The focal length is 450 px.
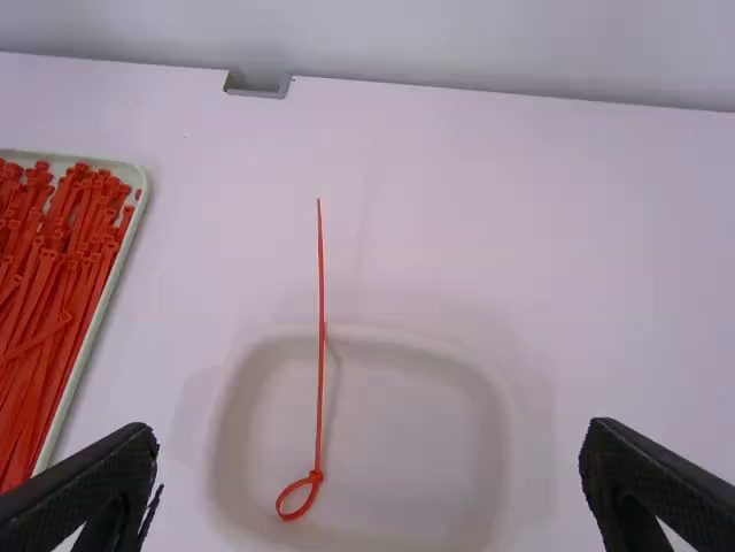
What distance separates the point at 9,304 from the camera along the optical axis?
0.350 meters

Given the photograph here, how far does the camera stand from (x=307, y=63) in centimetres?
45.3

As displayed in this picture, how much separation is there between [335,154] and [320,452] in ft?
0.829

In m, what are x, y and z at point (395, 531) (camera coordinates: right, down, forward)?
(0.017, 0.161, 0.289)

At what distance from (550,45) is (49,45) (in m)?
0.516

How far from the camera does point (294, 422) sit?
1.040 feet

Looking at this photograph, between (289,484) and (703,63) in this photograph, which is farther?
(703,63)

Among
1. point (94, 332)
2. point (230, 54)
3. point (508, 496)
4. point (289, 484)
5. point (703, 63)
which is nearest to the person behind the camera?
point (508, 496)

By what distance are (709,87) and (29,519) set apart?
540 millimetres

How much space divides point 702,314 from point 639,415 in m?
0.098

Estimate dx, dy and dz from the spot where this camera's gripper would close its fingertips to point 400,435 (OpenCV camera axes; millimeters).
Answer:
(21, 72, 216)

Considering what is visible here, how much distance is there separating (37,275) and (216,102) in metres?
0.220

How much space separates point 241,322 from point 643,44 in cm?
40.9

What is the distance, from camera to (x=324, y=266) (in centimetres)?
36.6

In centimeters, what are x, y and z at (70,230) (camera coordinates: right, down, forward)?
(-25.1, -4.3, 37.5)

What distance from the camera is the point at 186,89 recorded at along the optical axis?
1.460 ft

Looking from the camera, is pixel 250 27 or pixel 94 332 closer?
pixel 94 332

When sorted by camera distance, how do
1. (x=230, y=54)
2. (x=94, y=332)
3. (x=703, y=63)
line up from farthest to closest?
(x=230, y=54)
(x=703, y=63)
(x=94, y=332)

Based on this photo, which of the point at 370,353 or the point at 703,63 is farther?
the point at 703,63

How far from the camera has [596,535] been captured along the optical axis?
28.6 cm

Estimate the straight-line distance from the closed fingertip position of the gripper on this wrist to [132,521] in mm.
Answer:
49

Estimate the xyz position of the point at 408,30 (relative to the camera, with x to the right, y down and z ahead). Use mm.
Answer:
(35, -226, 404)

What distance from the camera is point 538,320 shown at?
342 millimetres

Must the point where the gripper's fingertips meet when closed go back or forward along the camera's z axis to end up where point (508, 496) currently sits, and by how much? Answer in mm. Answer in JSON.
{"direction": "forward", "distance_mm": 167}

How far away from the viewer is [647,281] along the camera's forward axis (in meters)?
0.352

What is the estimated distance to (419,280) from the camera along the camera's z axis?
0.358m

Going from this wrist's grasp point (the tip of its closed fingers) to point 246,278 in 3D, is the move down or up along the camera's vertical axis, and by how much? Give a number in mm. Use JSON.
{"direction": "up", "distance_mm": 37}
